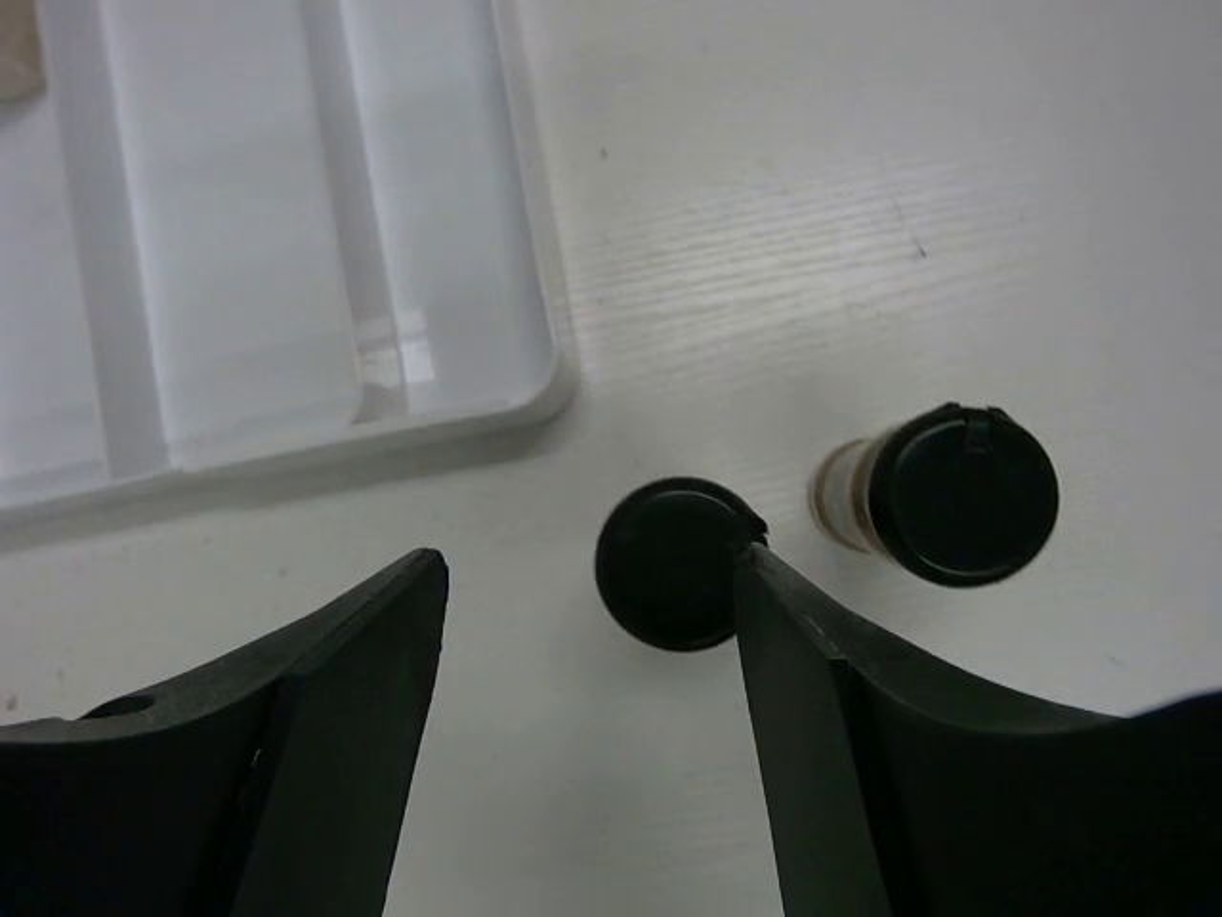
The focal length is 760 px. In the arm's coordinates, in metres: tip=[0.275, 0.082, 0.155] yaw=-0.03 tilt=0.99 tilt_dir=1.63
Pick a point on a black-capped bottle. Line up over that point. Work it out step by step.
Black-capped bottle: pixel (673, 562)
Spot straight below the gripper: (607, 559)
Error right in the image ≈ 0.015 m
Error up in the image ≈ -0.001 m
Image right, in the arm's axes = (cos(yaw), sin(yaw)) = (cos(-0.03), sin(-0.03)) = (1.000, -0.030)
Image up, in the arm's axes = (-sin(yaw), cos(yaw)) = (0.030, 1.000)
Move = error right · image right + error up · image up = 0.015 · (1.000, -0.030) + (-0.001) · (0.030, 1.000) = (0.015, -0.001) m
Goal = tip + move = (0.275, 0.082) + (0.015, -0.001) = (0.290, 0.081) m
Length of the move = √(0.015² + (-0.001)²) = 0.015 m
Lined up to begin with (within 0.02 m)? 0.015 < 0.02, so yes
